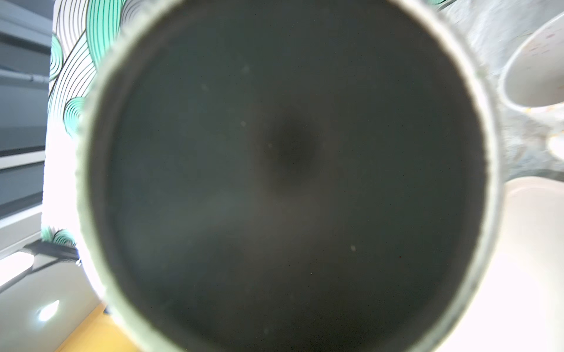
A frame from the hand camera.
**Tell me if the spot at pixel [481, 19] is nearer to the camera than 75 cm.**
Yes

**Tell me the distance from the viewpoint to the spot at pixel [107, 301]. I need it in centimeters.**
About 10.5 cm

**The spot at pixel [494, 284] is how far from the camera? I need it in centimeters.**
About 23.7 cm

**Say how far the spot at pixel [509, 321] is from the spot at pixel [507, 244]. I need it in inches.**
About 3.1 in

